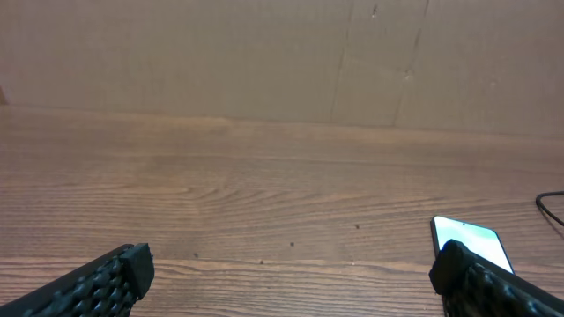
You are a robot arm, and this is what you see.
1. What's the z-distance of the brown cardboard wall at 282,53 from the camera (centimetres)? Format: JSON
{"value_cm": 56.4}
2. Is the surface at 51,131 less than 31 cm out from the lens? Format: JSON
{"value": false}
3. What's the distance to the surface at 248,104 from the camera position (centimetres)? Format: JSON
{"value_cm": 60.9}
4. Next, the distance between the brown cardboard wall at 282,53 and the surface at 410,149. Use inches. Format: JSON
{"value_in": 12.4}
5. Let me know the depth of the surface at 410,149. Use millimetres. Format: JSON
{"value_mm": 560}
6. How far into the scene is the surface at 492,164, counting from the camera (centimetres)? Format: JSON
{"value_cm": 53.4}
